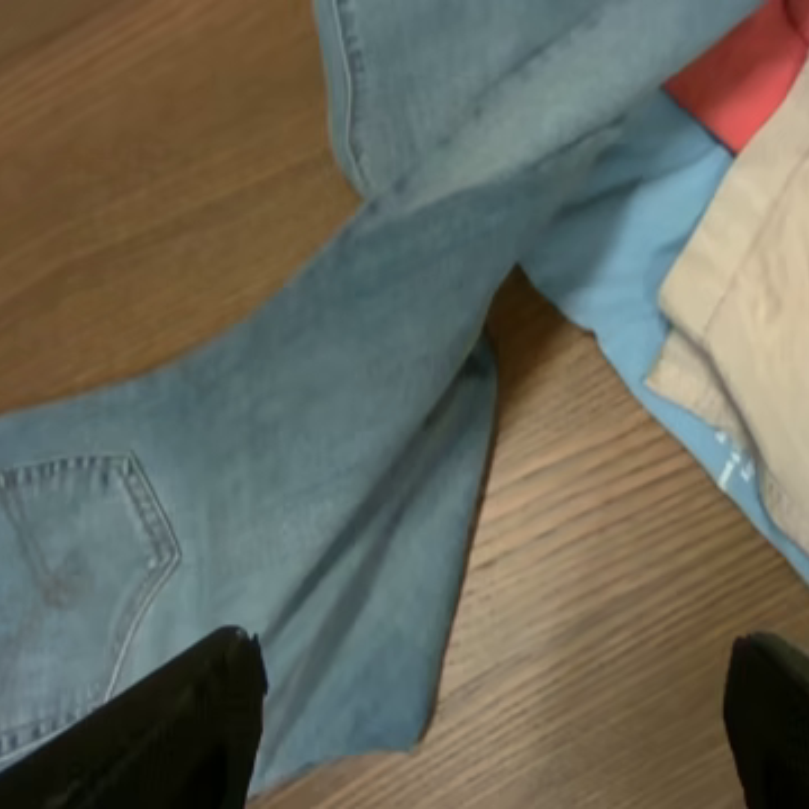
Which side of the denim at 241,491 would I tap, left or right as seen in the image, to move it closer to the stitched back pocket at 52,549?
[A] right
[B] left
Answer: A
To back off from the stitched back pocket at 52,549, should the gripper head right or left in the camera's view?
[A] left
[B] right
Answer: B
